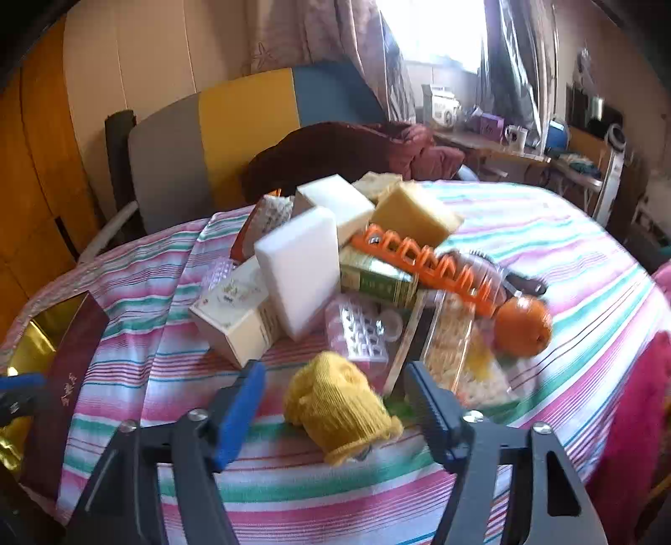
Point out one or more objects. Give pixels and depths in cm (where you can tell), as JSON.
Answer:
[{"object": "upright clear pack", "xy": [451, 348]}, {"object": "dark maroon box", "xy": [71, 365]}, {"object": "crumpled yellow knitted cloth", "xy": [340, 405], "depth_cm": 11.2}]

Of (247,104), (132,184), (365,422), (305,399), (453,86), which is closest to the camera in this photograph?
(365,422)

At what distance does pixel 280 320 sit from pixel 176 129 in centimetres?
101.8

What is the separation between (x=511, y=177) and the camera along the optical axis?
0.884 m

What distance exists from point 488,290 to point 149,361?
310 millimetres

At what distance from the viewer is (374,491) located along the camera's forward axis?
12.1 cm

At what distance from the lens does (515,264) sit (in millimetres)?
270

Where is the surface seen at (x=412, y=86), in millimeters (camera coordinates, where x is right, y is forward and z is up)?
(359, 856, 945)

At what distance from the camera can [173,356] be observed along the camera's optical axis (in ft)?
0.673

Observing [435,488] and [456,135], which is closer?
[435,488]

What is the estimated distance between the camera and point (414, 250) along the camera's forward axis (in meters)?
0.203

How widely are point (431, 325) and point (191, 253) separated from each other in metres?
0.337

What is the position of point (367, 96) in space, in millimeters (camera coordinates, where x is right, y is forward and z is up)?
(124, 750, 734)

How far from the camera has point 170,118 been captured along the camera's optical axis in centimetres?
69.2

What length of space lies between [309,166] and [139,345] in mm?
594

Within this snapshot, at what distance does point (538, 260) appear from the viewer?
27.2 cm

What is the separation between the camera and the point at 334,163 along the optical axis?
59.1 cm

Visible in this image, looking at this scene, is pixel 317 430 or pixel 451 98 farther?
pixel 451 98
